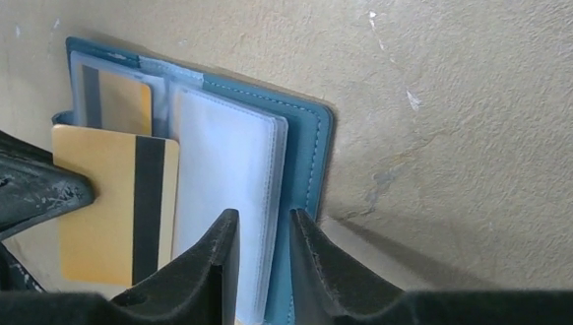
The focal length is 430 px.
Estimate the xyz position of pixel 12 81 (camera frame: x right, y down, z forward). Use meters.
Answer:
(-0.194, -0.057, 0.293)

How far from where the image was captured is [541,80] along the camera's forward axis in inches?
4.21

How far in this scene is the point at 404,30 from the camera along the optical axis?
0.123 meters

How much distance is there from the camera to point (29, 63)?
269mm

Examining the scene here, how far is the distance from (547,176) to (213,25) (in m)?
0.124

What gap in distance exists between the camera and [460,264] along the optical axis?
131 mm

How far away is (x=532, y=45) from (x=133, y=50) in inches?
6.44

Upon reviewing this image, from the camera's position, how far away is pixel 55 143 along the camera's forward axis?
0.179 metres

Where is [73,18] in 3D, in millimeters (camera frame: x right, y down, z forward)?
(-114, -77, 224)

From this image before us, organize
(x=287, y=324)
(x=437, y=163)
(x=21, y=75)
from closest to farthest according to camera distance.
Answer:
(x=437, y=163) → (x=287, y=324) → (x=21, y=75)

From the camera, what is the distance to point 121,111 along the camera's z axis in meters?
0.197

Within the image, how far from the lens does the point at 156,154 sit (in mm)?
182

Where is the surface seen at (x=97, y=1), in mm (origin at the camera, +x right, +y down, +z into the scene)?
(-93, -79, 207)

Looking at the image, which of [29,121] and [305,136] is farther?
[29,121]

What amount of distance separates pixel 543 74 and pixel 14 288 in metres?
0.461

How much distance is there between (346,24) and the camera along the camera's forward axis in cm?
13.4

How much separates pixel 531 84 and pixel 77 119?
0.205 metres

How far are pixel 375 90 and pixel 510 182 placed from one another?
0.046 metres

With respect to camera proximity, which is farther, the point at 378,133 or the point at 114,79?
the point at 114,79

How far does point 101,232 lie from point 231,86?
3.80 inches

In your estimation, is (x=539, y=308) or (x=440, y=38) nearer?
(x=539, y=308)

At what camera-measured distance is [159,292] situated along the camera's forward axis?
0.076 meters

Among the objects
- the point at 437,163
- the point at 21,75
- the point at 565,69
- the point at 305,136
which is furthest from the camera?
the point at 21,75
